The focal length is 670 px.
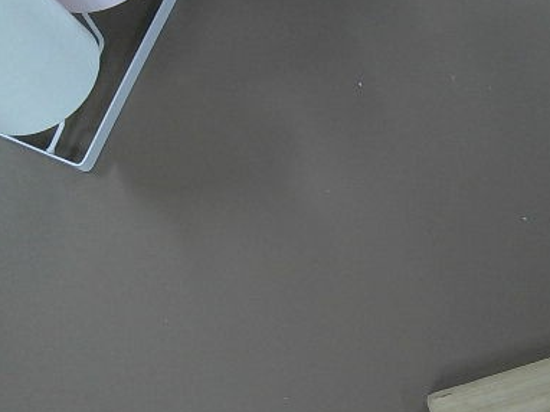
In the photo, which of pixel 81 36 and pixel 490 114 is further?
pixel 490 114

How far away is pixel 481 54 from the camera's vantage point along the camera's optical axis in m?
0.434

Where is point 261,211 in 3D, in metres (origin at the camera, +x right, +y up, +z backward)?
(-0.009, -0.003, -0.430)

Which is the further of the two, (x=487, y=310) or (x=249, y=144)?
(x=249, y=144)

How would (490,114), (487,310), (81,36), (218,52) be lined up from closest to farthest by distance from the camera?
(81,36)
(487,310)
(490,114)
(218,52)

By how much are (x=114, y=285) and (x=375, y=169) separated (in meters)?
0.182

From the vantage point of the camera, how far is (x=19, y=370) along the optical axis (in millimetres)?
427

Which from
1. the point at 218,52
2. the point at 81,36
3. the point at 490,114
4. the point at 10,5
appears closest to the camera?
the point at 10,5

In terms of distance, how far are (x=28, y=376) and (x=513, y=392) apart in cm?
29.4

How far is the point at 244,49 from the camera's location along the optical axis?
0.456 metres

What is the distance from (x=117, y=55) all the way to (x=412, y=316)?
26.4 centimetres

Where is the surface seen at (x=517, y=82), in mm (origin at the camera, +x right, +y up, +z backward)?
(156, 79, -427)

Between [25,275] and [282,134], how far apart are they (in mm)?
191

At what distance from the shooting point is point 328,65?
0.445 metres

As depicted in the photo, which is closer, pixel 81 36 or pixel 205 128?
pixel 81 36

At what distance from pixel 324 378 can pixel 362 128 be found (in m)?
0.159

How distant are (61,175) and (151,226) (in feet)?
0.241

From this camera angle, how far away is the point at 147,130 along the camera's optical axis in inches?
17.79

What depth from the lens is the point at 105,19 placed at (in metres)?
0.472

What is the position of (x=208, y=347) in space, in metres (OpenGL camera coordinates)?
(-0.041, -0.088, -0.416)

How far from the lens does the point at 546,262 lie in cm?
40.1

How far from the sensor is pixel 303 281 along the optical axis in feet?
1.368

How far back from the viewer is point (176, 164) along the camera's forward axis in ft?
1.457
